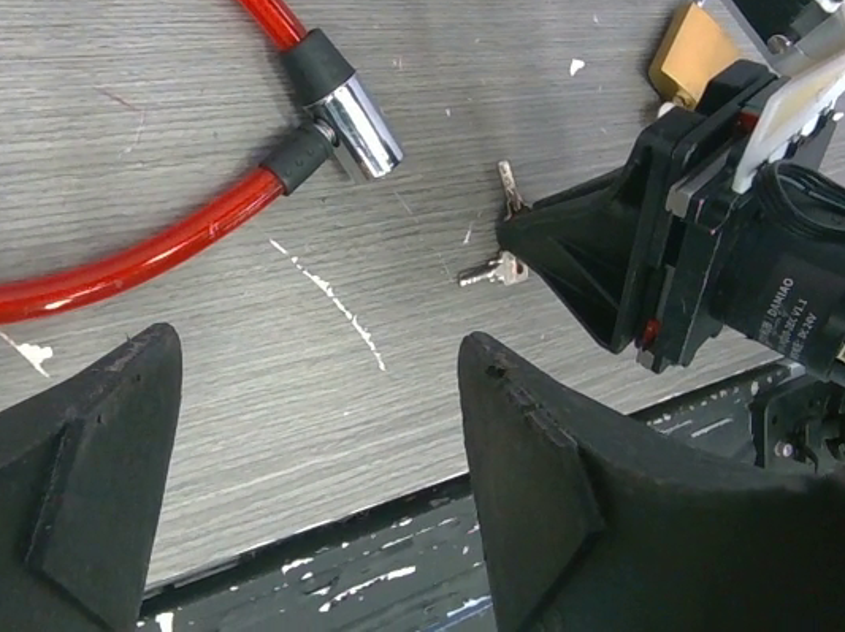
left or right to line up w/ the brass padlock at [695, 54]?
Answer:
Right, I think.
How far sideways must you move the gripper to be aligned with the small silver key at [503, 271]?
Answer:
Close to 3.4 inches to the right.
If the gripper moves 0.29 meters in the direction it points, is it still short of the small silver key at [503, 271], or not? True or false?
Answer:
false
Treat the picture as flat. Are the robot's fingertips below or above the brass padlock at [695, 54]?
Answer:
The robot's fingertips appear below the brass padlock at [695, 54] in the picture.
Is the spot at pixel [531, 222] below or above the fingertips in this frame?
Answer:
In the frame, the spot at pixel [531, 222] is above the fingertips.
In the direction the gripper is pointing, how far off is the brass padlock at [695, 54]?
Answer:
9.0 inches in the pointing direction.
